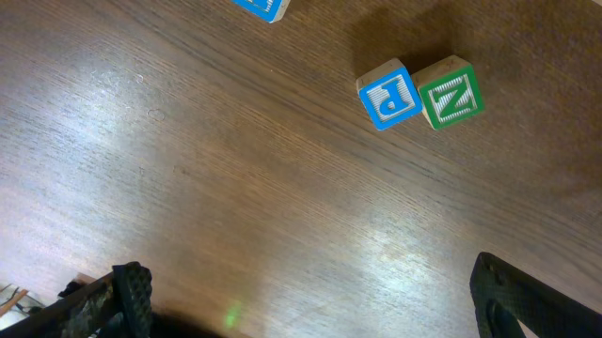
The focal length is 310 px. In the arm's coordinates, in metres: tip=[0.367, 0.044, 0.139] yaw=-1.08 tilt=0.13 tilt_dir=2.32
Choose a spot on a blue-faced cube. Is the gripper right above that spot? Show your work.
Blue-faced cube: at (388, 93)
Where the gripper would land: (325, 121)
Error right in the image ≈ 0.037 m
Error up in the image ≈ 0.030 m
Image right, in the arm's axes = (cos(yaw), sin(yaw)) = (cos(-1.08), sin(-1.08)) = (0.471, -0.882)
Image up, in the arm's axes = (-sin(yaw), cos(yaw)) = (0.882, 0.471)
Move = error right · image right + error up · image up = 0.037 · (0.471, -0.882) + 0.030 · (0.882, 0.471) = (0.044, -0.019) m
Target = tip + move = (0.367, 0.044) + (0.044, -0.019) = (0.411, 0.025) m
Distance to move = √(0.044² + (-0.019)²) = 0.048 m
Lined up (within 0.02 m)? 0.048 ≥ 0.02, so no
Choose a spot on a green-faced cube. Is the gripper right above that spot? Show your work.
Green-faced cube: at (446, 84)
Where the gripper would land: (325, 121)
Error right in the image ≈ 0.069 m
Error up in the image ≈ 0.037 m
Image right, in the arm's axes = (cos(yaw), sin(yaw)) = (cos(-1.08), sin(-1.08)) = (0.471, -0.882)
Image up, in the arm's axes = (-sin(yaw), cos(yaw)) = (0.882, 0.471)
Move = error right · image right + error up · image up = 0.069 · (0.471, -0.882) + 0.037 · (0.882, 0.471) = (0.065, -0.043) m
Target = tip + move = (0.367, 0.044) + (0.065, -0.043) = (0.432, 0.001) m
Distance to move = √(0.065² + (-0.043)²) = 0.078 m
Lined up (within 0.02 m)? 0.078 ≥ 0.02, so no
